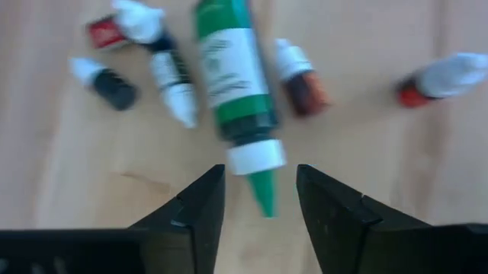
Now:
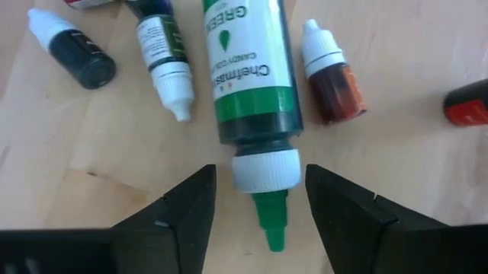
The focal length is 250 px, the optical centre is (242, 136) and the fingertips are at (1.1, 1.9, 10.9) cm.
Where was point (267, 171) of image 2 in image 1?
[256, 157]
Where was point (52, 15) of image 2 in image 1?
[88, 60]
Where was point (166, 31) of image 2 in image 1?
[172, 62]
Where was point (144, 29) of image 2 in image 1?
[156, 62]
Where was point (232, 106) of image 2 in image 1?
[224, 113]
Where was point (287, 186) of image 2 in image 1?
[273, 166]
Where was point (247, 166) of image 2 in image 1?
[240, 154]
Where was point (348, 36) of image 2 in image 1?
[313, 47]
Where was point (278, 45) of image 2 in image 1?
[254, 64]
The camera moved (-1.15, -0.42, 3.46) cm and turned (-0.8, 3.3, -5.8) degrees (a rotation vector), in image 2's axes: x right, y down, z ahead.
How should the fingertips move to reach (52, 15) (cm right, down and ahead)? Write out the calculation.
Same point in image 1: (88, 60)
Lens distortion: small
Without the rotation = (88, 60) rotated by (0.8, -3.3, 5.8) degrees = (76, 37)
Disparity in x = 76 - 52 = 24 px
Pixels from centre = 76 - 242 = -166 px
Depth = (focal length × move right - pixels from centre × move ahead) / disparity = (250 × (-1.15) - (-166) × 3.46) / 24 = (-287.5 - (-574.36)) / 24 = 286.86 / 24 = 12.0 cm
Right of the camera ≈ -9.3 cm
Down from the camera ≈ -5.9 cm
Offset = (right, down, depth) - fingertips = (-9.3, -5.9, 12.0) - (1.1, 1.9, 10.9) = (-10.4, -7.8, 1.1) cm
Between the fingers? no
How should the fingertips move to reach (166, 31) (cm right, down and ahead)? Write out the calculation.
Same point in image 1: (172, 62)
Lens distortion: small
Without the rotation = (172, 62) rotated by (0.8, -3.3, 5.8) degrees = (164, 49)
Disparity in y = 49 - 31 = 18 px
Pixels from centre = 49 - 136 = -87 px
Depth = (focal length × move down - pixels from centre × move ahead) / disparity = (250 × (-0.42) - (-87) × 3.46) / 18 = (-105 - (-301.02)) / 18 = 196.02 / 18 = 10.9 cm
Right of the camera = (x - centre x) × depth / focal length = (166 - 242) × 10.9 / 250 = -3.3 cm
Down from the camera = (y - centre y) × depth / focal length = (31 - 136) × 10.9 / 250 = -4.6 cm
Offset = (right, down, depth) - fingertips = (-3.3, -4.6, 10.9) - (1.1, 1.9, 10.9) = (-4.4, -6.5, 0.0) cm
Between the fingers? no
